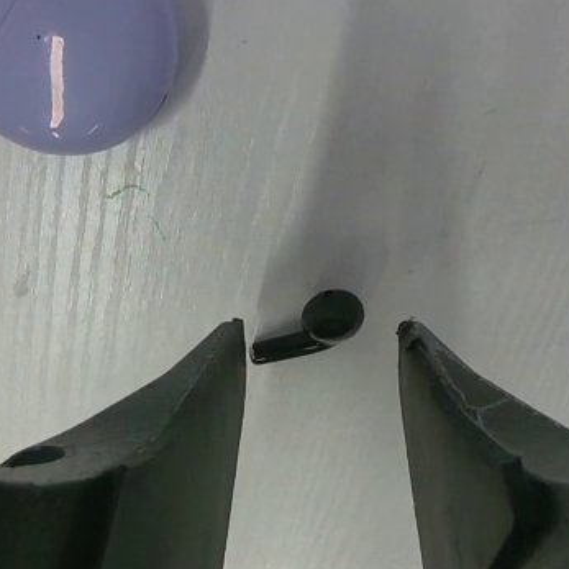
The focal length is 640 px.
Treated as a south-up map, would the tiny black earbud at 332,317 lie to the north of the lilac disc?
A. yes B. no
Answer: A
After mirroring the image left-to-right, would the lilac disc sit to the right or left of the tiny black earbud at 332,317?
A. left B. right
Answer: B
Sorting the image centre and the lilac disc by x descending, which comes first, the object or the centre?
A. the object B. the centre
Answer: B
